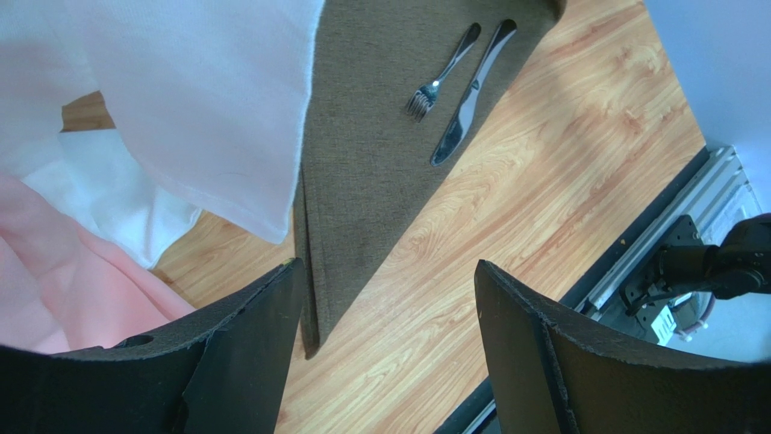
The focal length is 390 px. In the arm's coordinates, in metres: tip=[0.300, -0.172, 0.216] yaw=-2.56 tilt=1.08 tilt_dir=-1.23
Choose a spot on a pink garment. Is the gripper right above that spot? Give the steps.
Pink garment: at (84, 299)
Spot straight below the gripper: (292, 276)
Error right in the picture ≈ -0.135 m
Error up in the picture ≈ -0.016 m
Picture right, in the arm's axes = (cos(yaw), sin(yaw)) = (cos(-2.56), sin(-2.56)) = (-0.836, -0.549)
Picture up, in the arm's axes = (-sin(yaw), cos(yaw)) = (0.549, -0.836)
Move = error right × picture right + error up × picture up = -0.135 × (-0.836, -0.549) + (-0.016) × (0.549, -0.836) = (0.104, 0.087) m
Goal = tip + move = (0.300, -0.172) + (0.104, 0.087) = (0.404, -0.085) m
Length of the move = √(0.104² + 0.087²) = 0.136 m
Lined up (within 0.02 m)? 0.136 ≥ 0.02, so no
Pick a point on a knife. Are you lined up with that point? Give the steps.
Knife: at (459, 125)
Spot straight below the gripper: (292, 276)
Error right in the picture ≈ 0.170 m
Error up in the picture ≈ 0.164 m
Picture right, in the arm's axes = (cos(yaw), sin(yaw)) = (cos(-2.56), sin(-2.56)) = (-0.836, -0.549)
Picture up, in the arm's axes = (-sin(yaw), cos(yaw)) = (0.549, -0.836)
Move = error right × picture right + error up × picture up = 0.170 × (-0.836, -0.549) + 0.164 × (0.549, -0.836) = (-0.052, -0.230) m
Goal = tip + move = (0.300, -0.172) + (-0.052, -0.230) = (0.248, -0.402) m
Length of the move = √((-0.052)² + (-0.230)²) = 0.236 m
Lined up (within 0.02 m)? 0.236 ≥ 0.02, so no
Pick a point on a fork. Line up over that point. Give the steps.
Fork: at (421, 103)
Spot straight below the gripper: (292, 276)
Error right in the picture ≈ 0.123 m
Error up in the picture ≈ 0.180 m
Picture right, in the arm's axes = (cos(yaw), sin(yaw)) = (cos(-2.56), sin(-2.56)) = (-0.836, -0.549)
Picture up, in the arm's axes = (-sin(yaw), cos(yaw)) = (0.549, -0.836)
Move = error right × picture right + error up × picture up = 0.123 × (-0.836, -0.549) + 0.180 × (0.549, -0.836) = (-0.004, -0.218) m
Goal = tip + move = (0.300, -0.172) + (-0.004, -0.218) = (0.296, -0.390) m
Length of the move = √((-0.004)² + (-0.218)²) = 0.218 m
Lined up before the move (within 0.02 m)? 0.218 ≥ 0.02, so no
